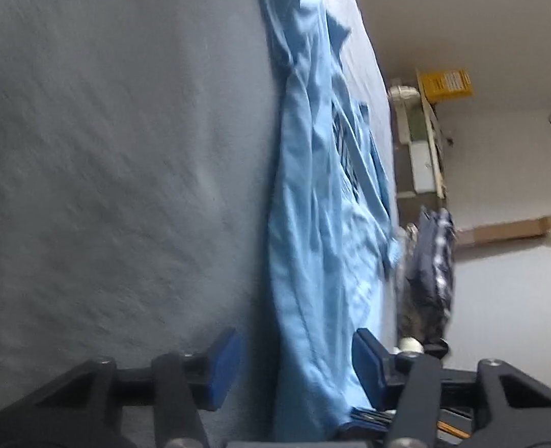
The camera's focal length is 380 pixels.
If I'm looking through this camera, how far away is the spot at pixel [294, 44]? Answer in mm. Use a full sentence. The range from the camera to the spot at pixel [294, 44] is 312 mm.
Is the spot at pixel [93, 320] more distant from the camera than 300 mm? no
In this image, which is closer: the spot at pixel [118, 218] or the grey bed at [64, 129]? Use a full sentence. Of the spot at pixel [118, 218] and the grey bed at [64, 129], the camera is closer to the grey bed at [64, 129].
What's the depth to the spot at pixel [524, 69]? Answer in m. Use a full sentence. Seen from the camera, the spot at pixel [524, 69] lies at a depth of 1.924 m.
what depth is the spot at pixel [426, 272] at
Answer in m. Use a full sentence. The camera sees the spot at pixel [426, 272] at a depth of 0.788 m.
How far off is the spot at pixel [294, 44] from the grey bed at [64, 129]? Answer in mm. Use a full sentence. A straight line from the grey bed at [64, 129] to the spot at pixel [294, 44] would be 251 mm long.
